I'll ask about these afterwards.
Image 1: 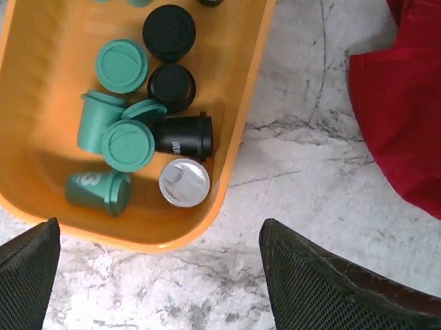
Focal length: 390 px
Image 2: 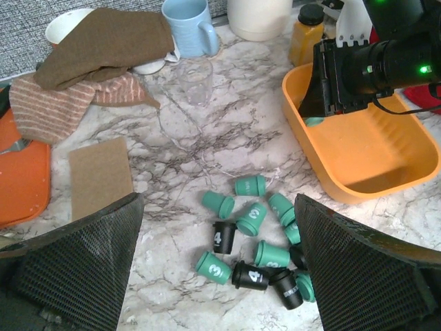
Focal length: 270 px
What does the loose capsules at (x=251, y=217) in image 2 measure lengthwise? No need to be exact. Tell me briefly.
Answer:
A ruler laid along the loose capsules at (x=251, y=217) in image 2 would read about 2 inches.
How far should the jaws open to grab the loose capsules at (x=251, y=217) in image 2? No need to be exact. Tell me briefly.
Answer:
The loose capsules at (x=251, y=217) in image 2 has a width of 1 inch.
